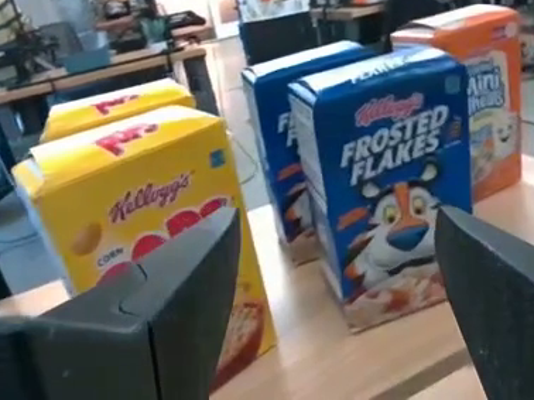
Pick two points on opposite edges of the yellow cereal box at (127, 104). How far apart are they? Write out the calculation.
Actual size ≈ 6.9 cm
Edge pixels: (46, 124), (188, 90)
Apparent size = sqrt((188 - 46)^2 + (124 - 90)^2) = 146 px
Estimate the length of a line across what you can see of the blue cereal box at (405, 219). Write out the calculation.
Actual size ≈ 12.4 cm
Edge pixels: (371, 60), (424, 306)
Apparent size = sqrt((424 - 371)^2 + (306 - 60)^2) = 252 px
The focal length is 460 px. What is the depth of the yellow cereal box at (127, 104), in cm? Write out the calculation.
Depth = focal length * actual size / apparent size = 460 * 6.9 / 146 = 21.7 cm
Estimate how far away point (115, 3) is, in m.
3.092
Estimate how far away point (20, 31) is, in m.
2.649
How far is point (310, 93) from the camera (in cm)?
19.5
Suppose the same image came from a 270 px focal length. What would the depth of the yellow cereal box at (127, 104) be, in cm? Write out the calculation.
Depth = focal length * actual size / apparent size = 270 * 6.9 / 146 = 12.8 cm
